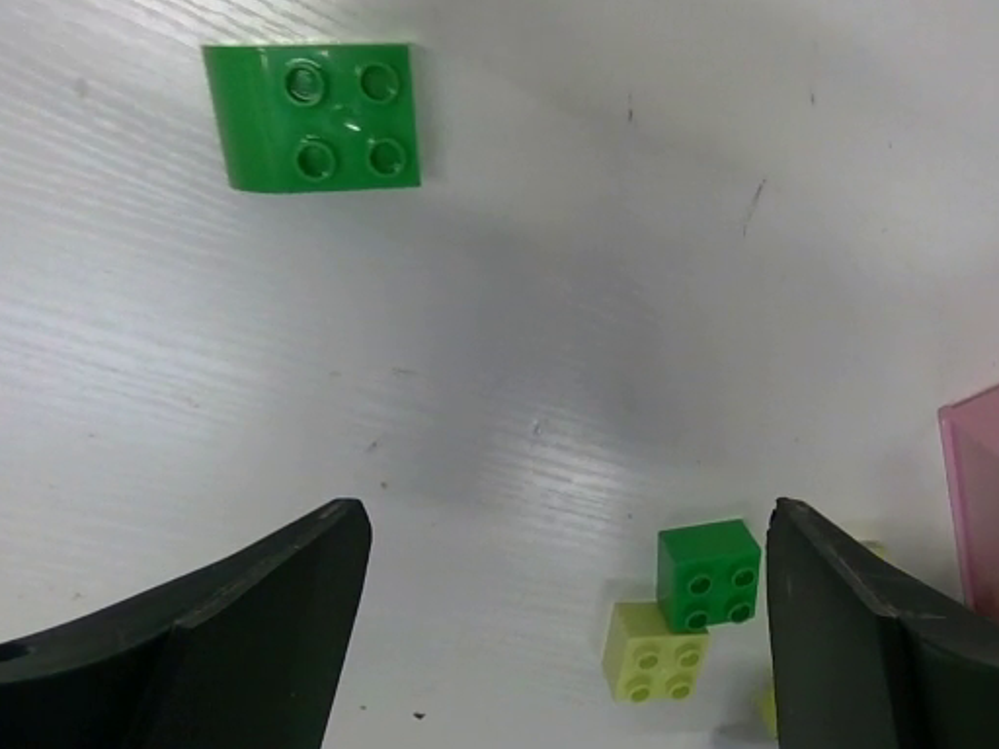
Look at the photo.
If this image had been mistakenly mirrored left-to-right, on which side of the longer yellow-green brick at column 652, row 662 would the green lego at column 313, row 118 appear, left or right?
Right.
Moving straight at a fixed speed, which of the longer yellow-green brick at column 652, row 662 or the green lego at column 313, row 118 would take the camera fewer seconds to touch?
The green lego.
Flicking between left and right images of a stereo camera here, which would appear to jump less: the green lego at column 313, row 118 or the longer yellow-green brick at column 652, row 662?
The longer yellow-green brick.
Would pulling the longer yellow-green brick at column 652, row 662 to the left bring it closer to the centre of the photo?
Yes.
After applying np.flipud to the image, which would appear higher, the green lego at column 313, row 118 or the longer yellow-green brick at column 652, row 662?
The longer yellow-green brick.
